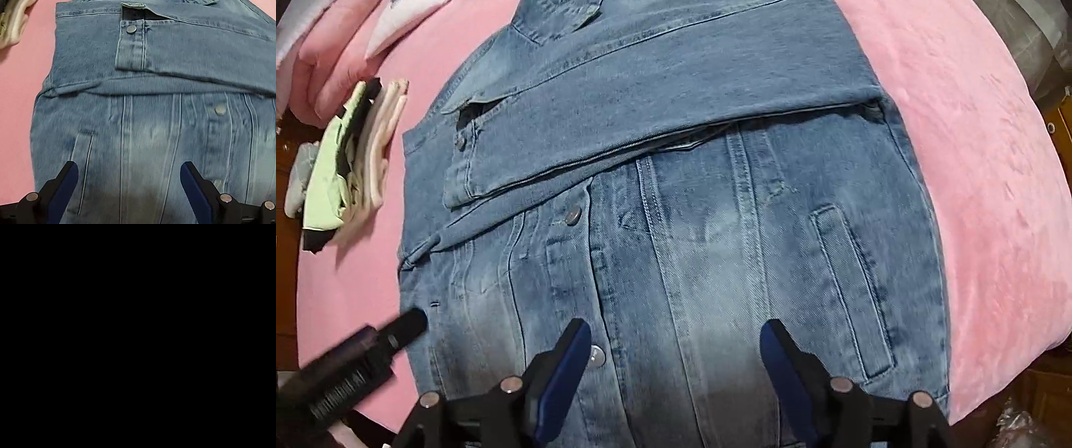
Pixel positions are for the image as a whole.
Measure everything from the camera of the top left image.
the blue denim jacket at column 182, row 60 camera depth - 239 mm
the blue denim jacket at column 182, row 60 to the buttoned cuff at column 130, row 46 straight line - 82 mm
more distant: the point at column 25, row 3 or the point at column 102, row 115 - the point at column 25, row 3
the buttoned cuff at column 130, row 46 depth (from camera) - 248 mm
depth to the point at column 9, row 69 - 252 mm
